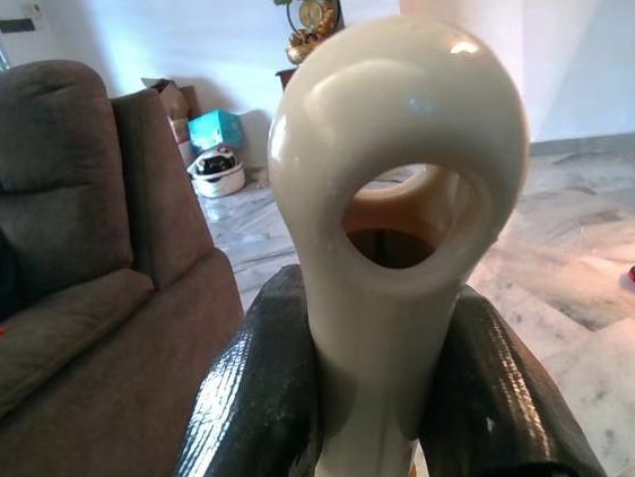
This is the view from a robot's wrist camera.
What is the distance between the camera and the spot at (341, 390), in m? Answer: About 0.069 metres
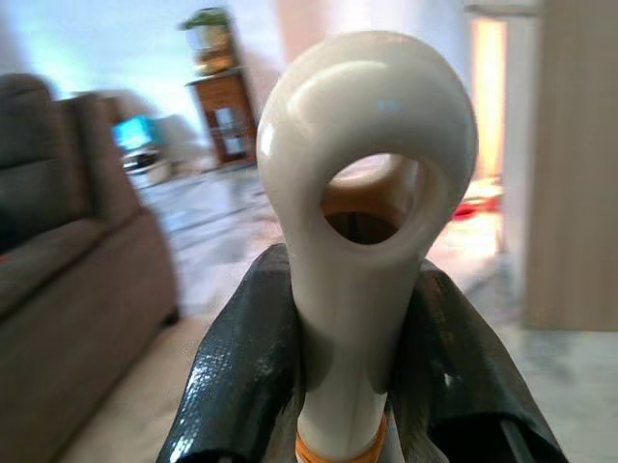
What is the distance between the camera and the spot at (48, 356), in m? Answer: About 0.891 metres
